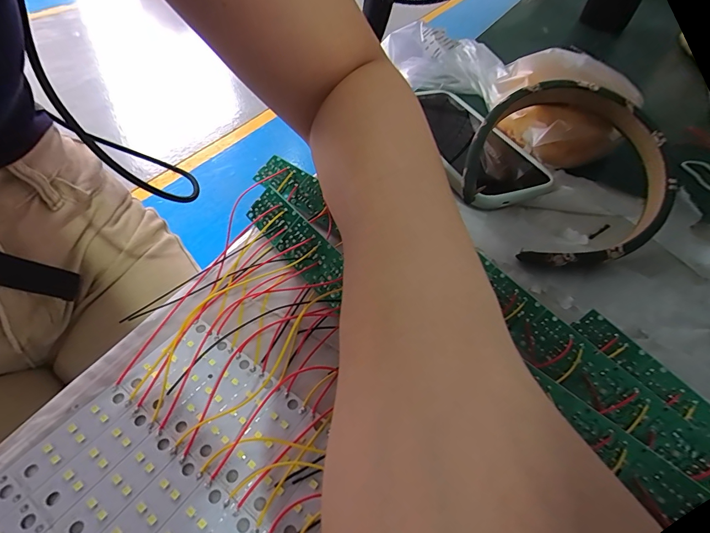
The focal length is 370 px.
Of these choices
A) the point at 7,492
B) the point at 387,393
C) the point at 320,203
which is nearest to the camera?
the point at 387,393

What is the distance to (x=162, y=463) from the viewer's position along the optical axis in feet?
0.51

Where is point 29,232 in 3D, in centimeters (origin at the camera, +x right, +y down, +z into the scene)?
(-26.7, -2.8, 30.5)

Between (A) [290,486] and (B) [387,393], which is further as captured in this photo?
(A) [290,486]

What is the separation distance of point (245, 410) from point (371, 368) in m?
0.10

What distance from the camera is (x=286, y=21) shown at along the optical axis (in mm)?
208

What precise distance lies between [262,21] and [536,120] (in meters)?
0.22

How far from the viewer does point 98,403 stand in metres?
0.17

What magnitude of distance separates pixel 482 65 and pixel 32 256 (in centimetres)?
43.7

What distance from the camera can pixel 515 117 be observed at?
31.2 cm

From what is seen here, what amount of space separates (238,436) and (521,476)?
123mm

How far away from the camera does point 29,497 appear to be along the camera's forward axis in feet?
0.47

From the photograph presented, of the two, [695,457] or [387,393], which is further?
[695,457]

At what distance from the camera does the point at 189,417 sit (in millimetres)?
167

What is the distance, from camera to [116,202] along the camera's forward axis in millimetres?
404

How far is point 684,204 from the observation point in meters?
0.27

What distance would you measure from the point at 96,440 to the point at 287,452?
3.21 inches

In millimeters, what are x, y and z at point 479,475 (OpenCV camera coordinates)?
(27, 46, 81)

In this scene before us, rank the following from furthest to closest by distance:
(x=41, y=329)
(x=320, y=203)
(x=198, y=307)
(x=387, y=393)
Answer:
1. (x=41, y=329)
2. (x=320, y=203)
3. (x=198, y=307)
4. (x=387, y=393)

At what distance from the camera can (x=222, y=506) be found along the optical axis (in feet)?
0.48

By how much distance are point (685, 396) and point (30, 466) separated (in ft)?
0.96

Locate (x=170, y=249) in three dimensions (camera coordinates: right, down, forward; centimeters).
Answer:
(-21.3, -2.0, 42.7)

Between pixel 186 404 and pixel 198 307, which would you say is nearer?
pixel 186 404
